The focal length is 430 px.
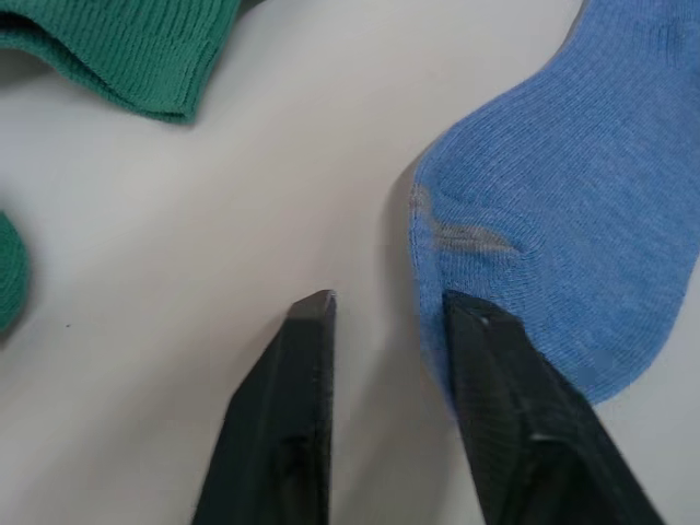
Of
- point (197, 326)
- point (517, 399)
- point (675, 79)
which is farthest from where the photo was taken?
point (675, 79)

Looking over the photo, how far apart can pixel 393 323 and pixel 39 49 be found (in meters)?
0.105

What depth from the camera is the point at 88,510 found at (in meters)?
0.084

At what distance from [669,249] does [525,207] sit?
48 millimetres

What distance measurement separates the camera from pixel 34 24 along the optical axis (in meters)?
0.101

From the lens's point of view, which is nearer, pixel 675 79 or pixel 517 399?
pixel 517 399

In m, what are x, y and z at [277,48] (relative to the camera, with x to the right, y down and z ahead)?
(-0.023, -0.067, 0.136)

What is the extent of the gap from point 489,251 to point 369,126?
0.051 metres

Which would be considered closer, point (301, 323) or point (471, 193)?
point (301, 323)

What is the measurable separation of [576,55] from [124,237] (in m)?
0.151

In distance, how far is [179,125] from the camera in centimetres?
11.9

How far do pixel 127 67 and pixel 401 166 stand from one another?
76 millimetres

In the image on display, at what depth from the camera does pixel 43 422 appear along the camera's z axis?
0.288 ft

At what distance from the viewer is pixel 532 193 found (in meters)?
0.119

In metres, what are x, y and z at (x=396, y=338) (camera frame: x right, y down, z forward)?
(0.011, 0.019, 0.107)

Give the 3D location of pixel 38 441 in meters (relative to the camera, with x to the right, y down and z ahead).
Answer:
(-0.063, 0.036, 0.087)

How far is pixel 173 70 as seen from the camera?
0.374 ft

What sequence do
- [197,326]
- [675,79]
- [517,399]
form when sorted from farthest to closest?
1. [675,79]
2. [197,326]
3. [517,399]

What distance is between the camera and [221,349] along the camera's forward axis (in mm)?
100

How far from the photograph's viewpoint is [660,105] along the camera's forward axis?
14.3 cm

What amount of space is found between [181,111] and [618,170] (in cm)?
12.8

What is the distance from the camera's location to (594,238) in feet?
0.394

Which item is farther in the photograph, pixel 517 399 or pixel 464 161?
pixel 464 161
